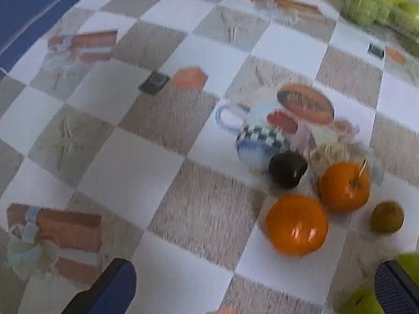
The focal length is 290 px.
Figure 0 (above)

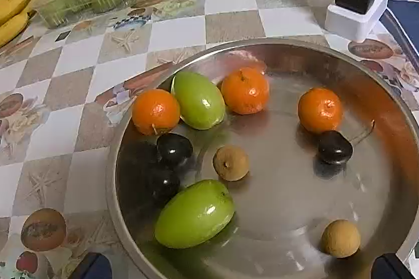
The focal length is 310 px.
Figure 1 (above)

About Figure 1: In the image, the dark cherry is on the right.
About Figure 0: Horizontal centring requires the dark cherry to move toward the left.
